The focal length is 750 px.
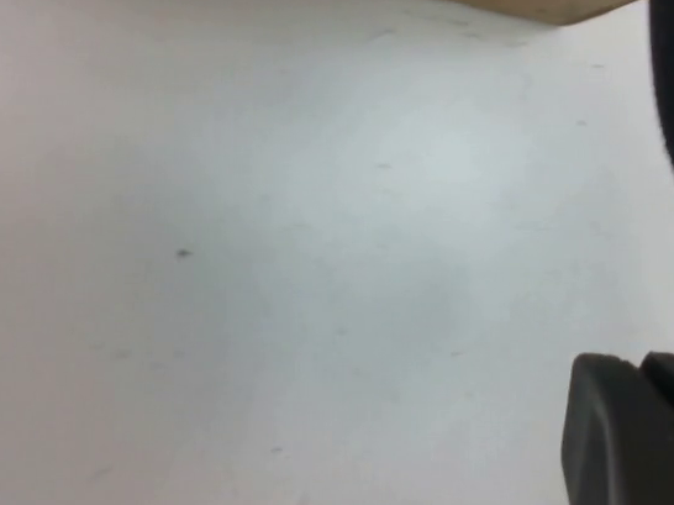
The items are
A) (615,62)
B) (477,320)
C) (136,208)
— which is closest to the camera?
(136,208)

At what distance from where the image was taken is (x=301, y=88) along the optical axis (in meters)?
0.354

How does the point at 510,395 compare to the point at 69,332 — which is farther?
the point at 510,395

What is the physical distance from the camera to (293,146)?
348mm

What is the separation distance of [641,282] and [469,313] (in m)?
0.176

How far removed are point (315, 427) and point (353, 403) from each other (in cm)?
2.4

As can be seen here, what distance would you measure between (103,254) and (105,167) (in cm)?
3.4

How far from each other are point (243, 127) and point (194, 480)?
15.1cm

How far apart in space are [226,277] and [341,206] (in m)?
0.073

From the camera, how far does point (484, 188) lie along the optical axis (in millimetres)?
427

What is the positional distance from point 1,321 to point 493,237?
0.870ft

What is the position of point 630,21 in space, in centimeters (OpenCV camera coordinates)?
(20.8, -16.4, 53.4)

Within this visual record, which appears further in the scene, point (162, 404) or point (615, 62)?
point (615, 62)

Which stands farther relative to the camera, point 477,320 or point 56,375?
point 477,320

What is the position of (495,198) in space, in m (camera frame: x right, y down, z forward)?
(0.092, -0.031, 0.432)

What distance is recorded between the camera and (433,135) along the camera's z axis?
40.6 centimetres

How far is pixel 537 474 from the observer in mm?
427

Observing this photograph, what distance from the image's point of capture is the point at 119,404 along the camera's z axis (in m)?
0.285

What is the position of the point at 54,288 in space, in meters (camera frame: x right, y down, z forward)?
(-0.102, 0.013, 0.275)

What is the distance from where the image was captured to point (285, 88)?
349 mm

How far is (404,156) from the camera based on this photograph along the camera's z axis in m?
0.391

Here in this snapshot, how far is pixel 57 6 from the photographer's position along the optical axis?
289 millimetres

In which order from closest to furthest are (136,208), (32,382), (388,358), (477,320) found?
(32,382)
(136,208)
(388,358)
(477,320)
